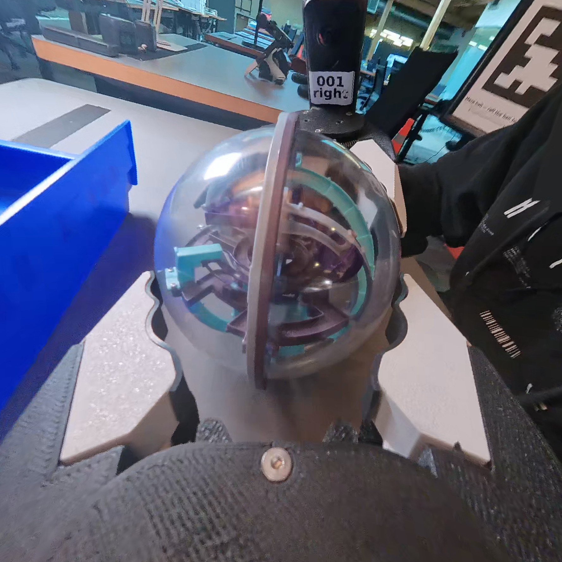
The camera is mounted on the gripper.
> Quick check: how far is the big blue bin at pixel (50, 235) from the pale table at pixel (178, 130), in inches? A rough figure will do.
19
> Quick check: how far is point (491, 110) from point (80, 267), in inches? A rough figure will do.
36
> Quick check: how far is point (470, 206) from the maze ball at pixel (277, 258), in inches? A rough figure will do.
14
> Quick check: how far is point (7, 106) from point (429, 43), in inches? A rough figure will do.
283
